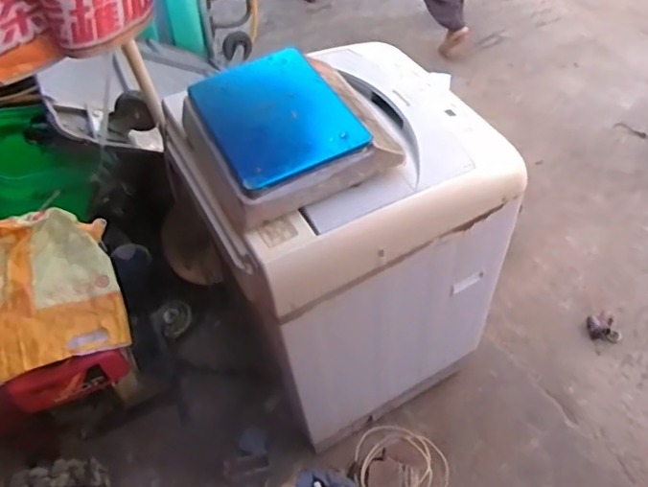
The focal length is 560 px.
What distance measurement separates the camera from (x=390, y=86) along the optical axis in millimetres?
1169

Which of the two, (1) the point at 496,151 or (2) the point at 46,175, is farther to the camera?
(2) the point at 46,175

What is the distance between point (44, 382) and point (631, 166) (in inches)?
89.52

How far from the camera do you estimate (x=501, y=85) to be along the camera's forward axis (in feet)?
8.73

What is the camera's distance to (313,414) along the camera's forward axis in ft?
4.35

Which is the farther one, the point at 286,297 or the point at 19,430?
the point at 19,430

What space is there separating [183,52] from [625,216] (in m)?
1.80

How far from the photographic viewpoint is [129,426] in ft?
5.48

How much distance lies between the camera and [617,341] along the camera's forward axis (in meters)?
1.87

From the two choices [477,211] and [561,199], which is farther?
[561,199]

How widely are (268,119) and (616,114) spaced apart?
2.08m

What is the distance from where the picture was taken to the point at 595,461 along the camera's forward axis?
1559 mm

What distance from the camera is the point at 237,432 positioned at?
1.69 m

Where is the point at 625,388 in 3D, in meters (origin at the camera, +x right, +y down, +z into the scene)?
(0.937, 0.451, 1.744)

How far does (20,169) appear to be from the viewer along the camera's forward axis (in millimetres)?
1714

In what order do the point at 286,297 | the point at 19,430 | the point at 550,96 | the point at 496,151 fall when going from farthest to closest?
1. the point at 550,96
2. the point at 19,430
3. the point at 496,151
4. the point at 286,297

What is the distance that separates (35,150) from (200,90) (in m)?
0.95

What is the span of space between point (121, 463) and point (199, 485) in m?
0.24

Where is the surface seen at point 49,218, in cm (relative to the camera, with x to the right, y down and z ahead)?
(-58.3, -5.4, 119.2)

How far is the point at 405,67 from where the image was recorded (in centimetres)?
121.8

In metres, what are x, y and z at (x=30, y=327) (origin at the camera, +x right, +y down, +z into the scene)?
(-0.566, 0.162, 1.082)

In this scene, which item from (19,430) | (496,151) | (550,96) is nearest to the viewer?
(496,151)

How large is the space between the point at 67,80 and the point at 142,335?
0.68m
